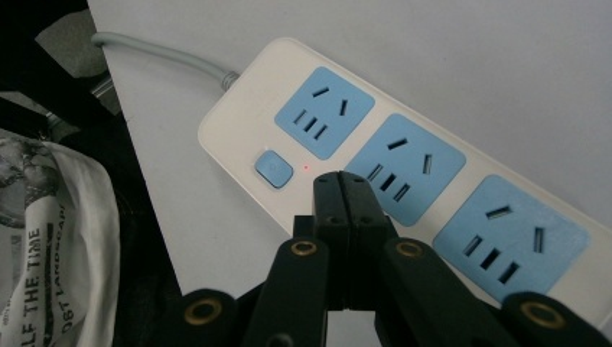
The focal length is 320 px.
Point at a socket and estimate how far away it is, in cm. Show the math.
Position in the image: (404, 169)
Endpoints: (371, 137), (439, 195)
Apparent size = √((439 - 371)² + (195 - 137)²) = 89 px
True size ≈ 3.4 cm
Depth = focal length · true size / apparent size = 320 · 3.4 / 89 = 12.2 cm
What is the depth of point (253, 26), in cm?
20.5
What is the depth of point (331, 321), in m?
0.14
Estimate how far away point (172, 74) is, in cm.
21.6
